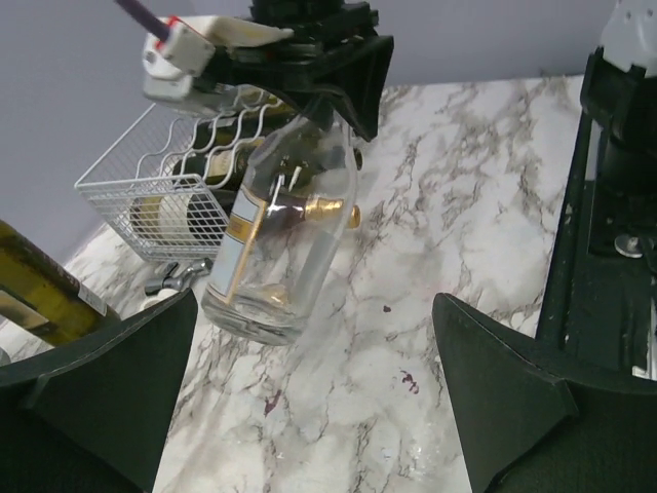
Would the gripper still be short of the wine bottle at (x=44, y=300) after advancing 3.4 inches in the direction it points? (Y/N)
Y

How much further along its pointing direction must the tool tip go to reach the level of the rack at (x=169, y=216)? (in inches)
Roughly 11.6 inches ahead of the tips.

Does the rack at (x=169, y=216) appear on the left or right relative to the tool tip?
Left, as far as I can tell.

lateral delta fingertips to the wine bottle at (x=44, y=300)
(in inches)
Roughly 12.0 inches to the left for the wine bottle at (x=44, y=300).

